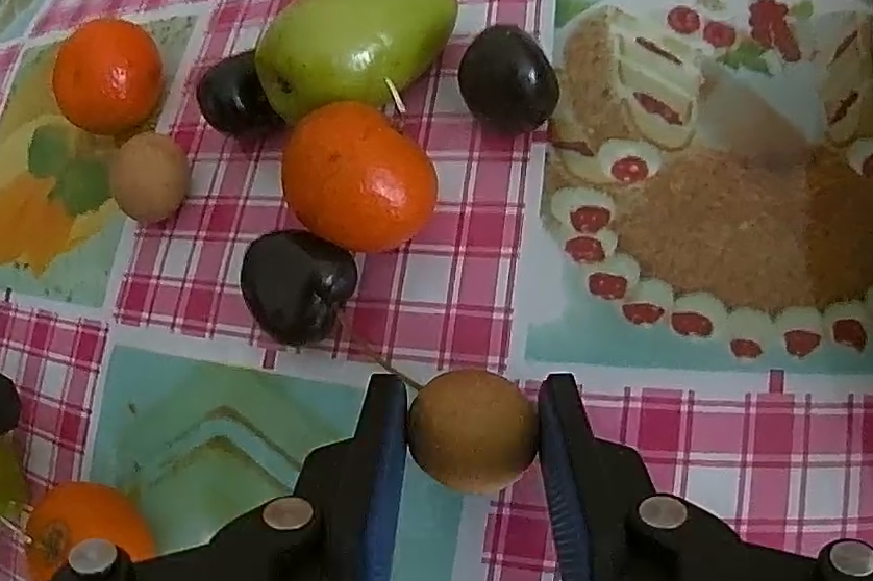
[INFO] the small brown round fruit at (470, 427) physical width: 1.0 inches.
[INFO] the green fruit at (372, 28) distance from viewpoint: 6.0 inches.
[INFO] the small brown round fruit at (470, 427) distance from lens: 4.4 inches.
